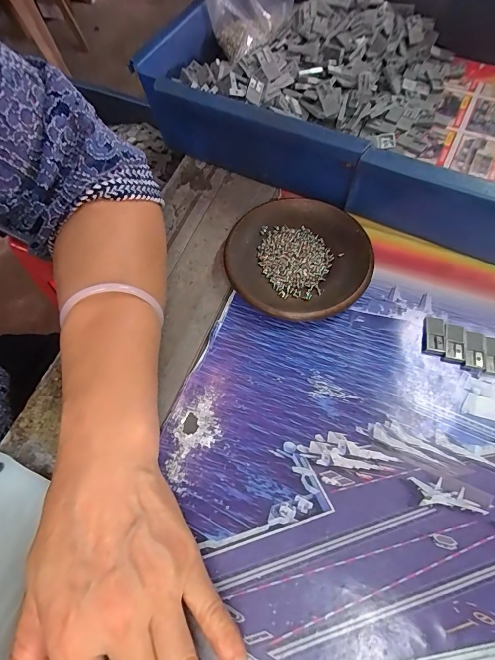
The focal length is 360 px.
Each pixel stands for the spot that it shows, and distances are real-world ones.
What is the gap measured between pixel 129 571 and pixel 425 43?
52.6 cm

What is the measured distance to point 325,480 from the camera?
229 mm

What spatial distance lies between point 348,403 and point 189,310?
140 millimetres

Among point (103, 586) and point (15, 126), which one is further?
point (15, 126)

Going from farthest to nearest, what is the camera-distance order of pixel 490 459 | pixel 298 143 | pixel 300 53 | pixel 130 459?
pixel 300 53, pixel 298 143, pixel 490 459, pixel 130 459

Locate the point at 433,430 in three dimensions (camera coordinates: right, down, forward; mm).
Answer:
(124, 67, 238)

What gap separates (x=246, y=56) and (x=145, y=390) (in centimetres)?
32.7

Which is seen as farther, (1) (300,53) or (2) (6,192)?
(1) (300,53)

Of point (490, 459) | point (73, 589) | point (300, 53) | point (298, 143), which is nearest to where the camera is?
point (73, 589)

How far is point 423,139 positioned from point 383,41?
12.0 cm

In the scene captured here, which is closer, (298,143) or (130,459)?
(130,459)

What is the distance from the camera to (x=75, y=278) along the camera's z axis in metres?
0.230

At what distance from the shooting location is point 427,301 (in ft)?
0.911

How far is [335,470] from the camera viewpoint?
9.08 inches

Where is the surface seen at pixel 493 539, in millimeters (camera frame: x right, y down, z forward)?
(144, 123, 210)

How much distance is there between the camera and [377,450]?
0.234 metres

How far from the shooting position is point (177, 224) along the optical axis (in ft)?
1.075

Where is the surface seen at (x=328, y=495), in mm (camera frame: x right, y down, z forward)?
(51, 104, 225)

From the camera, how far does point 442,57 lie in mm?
395

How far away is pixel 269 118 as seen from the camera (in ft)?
0.858

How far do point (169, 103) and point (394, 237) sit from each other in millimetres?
215

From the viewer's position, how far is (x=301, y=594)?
204mm

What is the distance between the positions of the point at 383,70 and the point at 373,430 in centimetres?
34.4
